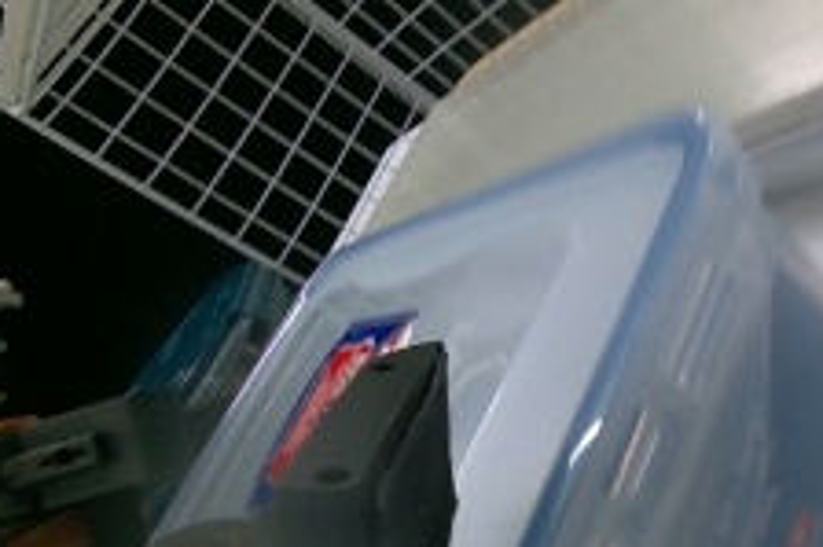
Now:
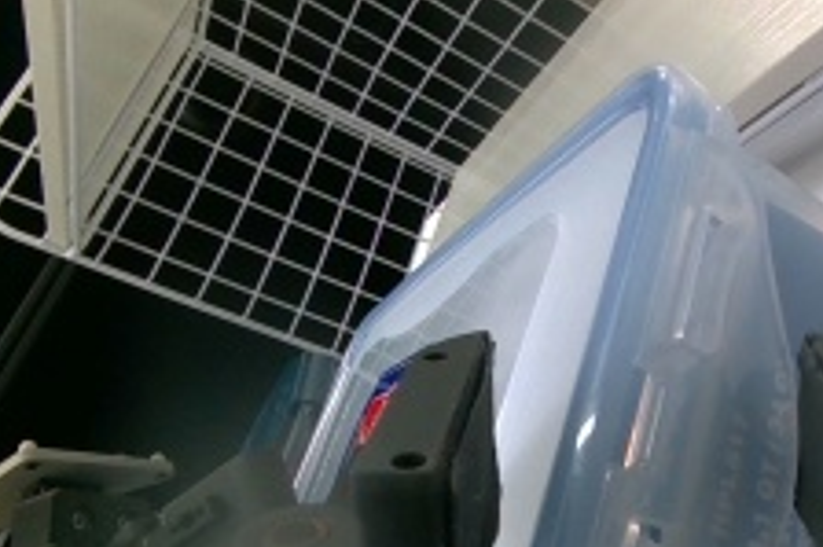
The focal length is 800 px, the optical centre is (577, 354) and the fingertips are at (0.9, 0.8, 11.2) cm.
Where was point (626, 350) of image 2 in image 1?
[631, 387]
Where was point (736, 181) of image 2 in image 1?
[754, 244]
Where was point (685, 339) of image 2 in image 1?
[686, 385]
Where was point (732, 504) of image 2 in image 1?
[697, 537]
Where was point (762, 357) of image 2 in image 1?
[747, 409]
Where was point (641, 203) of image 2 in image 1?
[665, 248]
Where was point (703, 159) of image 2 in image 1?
[729, 218]
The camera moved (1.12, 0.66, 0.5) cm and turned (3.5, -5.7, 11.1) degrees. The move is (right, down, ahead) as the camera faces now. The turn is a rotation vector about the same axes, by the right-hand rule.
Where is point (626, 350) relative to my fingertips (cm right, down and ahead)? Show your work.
Same point in image 1: (631, 387)
Lens distortion: small
With the camera's turn undone = (631, 387) rotated by (-3.5, 5.7, -11.1) degrees = (722, 418)
Parallax in x = 722 - 626 = 96 px
Pixels from centre = 722 - 577 = 145 px
Depth = (focal length × move right - pixels from centre × move ahead) / parallax = (800 × 1.12 - 145 × 0.5) / 96 = (896 - 72.5) / 96 = 823.5 / 96 = 8.6 cm
Right of the camera = (x - centre x) × depth / focal length = (626 - 577) × 8.6 / 800 = 0.5 cm
Down from the camera = (y - centre y) × depth / focal length = (350 - 354) × 8.6 / 800 = 0.0 cm
From the fingertips = (right, down, depth) - fingertips = (0.5, 0.0, 8.6) - (0.9, 0.8, 11.2) = (-0.4, -0.8, -2.6) cm
Between the fingers? maybe
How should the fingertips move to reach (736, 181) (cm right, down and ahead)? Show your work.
Same point in image 1: (754, 244)
Lens distortion: small
With the camera's turn undone = (754, 244) rotated by (-3.5, 5.7, -11.1) degrees = (817, 251)
Parallax in x = 817 - 736 = 81 px
Pixels from centre = 817 - 577 = 240 px
Depth = (focal length × move right - pixels from centre × move ahead) / parallax = (800 × 1.12 - 240 × 0.5) / 81 = (896 - 120) / 81 = 776 / 81 = 9.6 cm
Right of the camera = (x - centre x) × depth / focal length = (736 - 577) × 9.6 / 800 = 1.9 cm
Down from the camera = (y - centre y) × depth / focal length = (181 - 354) × 9.6 / 800 = -2.1 cm
From the fingertips = (right, down, depth) - fingertips = (1.9, -2.1, 9.6) - (0.9, 0.8, 11.2) = (1.0, -2.9, -1.6) cm
Between the fingers? no
